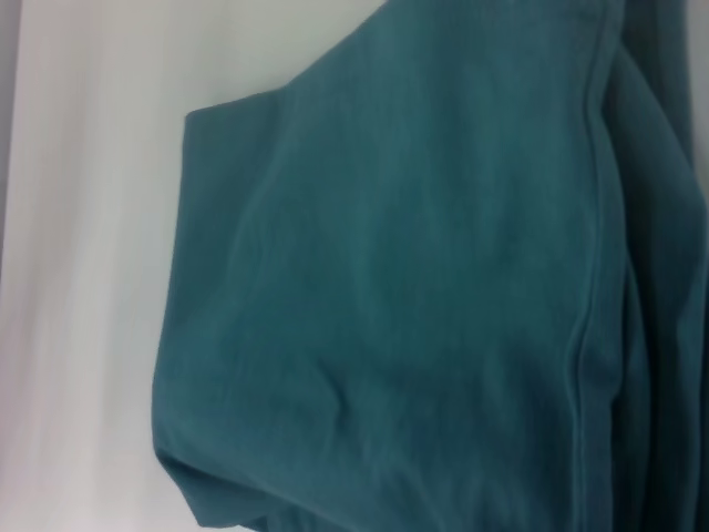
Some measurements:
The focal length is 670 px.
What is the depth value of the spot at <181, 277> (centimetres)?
Its depth is about 39 cm.
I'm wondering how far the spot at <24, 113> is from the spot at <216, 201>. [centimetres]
Roughly 39 cm in a straight line.
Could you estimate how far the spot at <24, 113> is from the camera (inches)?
Somewhere near 26 in.
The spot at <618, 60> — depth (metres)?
0.22 m.
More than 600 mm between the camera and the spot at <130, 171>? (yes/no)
no
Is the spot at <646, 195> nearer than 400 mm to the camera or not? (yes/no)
yes
